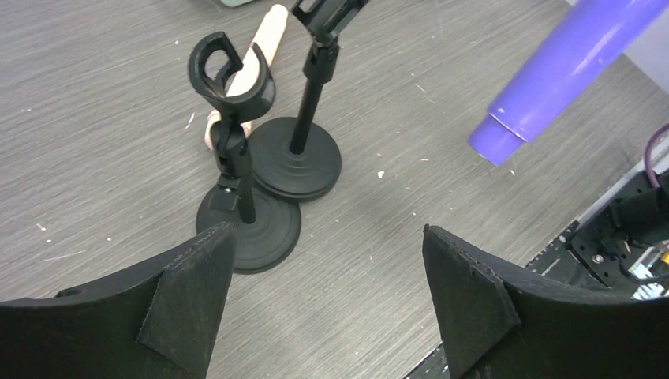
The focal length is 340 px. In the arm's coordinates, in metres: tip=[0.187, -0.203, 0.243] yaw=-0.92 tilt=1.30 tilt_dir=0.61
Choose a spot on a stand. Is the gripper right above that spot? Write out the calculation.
Stand: at (296, 154)
Going straight down, the gripper lands at: (296, 297)
Offset right in the image ≈ -0.010 m
Offset up in the image ≈ 0.148 m
Image right, in the arm's axes = (cos(yaw), sin(yaw)) = (cos(-0.92), sin(-0.92)) = (0.606, -0.796)
Image up, in the arm's axes = (-sin(yaw), cos(yaw)) = (0.796, 0.606)
Move = offset right × image right + offset up × image up = -0.010 × (0.606, -0.796) + 0.148 × (0.796, 0.606) = (0.112, 0.098) m
Goal = tip + move = (0.187, -0.203) + (0.112, 0.098) = (0.299, -0.105) m
Distance to move = √(0.112² + 0.098²) = 0.149 m
Lined up (within 0.02 m)? 0.149 ≥ 0.02, so no
